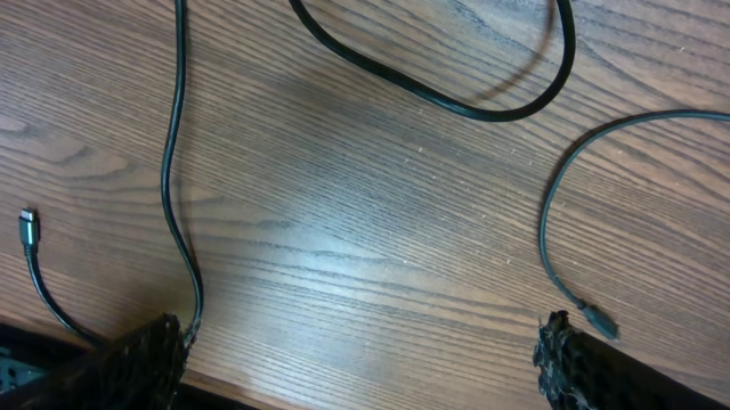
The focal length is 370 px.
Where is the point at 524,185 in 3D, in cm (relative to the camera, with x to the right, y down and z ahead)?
(9.5, -1.2, 22.4)

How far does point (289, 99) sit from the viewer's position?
217 mm

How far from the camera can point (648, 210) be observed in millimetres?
222

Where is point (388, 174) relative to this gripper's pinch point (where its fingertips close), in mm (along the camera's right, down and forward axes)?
(14, -53, 135)

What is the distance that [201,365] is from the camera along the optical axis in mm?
327

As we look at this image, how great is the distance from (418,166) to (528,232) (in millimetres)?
84

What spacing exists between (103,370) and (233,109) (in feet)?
0.59

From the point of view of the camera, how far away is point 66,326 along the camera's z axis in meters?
0.32

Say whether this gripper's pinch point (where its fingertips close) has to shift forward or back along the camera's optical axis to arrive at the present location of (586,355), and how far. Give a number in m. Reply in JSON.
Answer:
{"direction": "back", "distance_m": 0.017}

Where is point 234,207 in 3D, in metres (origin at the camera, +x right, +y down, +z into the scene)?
(-0.090, 0.002, 0.252)

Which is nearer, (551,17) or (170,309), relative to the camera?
(551,17)

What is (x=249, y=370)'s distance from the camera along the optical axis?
1.060 ft

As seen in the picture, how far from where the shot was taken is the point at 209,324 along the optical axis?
304 mm

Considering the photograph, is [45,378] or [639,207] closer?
[45,378]

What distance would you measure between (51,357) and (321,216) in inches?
10.65

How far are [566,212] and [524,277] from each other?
0.174 feet

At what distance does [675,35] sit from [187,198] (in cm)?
29.6

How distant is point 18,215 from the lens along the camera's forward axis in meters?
0.28

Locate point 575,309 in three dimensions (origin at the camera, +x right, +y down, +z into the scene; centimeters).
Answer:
(14.7, 7.3, 25.9)

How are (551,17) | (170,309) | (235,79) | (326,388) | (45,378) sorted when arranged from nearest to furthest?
(45,378)
(551,17)
(235,79)
(170,309)
(326,388)

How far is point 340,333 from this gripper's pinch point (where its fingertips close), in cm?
20.9

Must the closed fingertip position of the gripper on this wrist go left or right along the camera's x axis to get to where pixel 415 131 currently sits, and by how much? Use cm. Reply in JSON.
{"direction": "right", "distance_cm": 3.0}

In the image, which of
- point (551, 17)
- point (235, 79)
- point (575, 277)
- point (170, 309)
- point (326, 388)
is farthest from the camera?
point (326, 388)

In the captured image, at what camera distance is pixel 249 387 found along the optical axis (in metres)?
0.33

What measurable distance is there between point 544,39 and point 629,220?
124mm

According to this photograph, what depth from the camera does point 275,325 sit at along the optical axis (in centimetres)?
29.6

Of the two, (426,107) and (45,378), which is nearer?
(45,378)
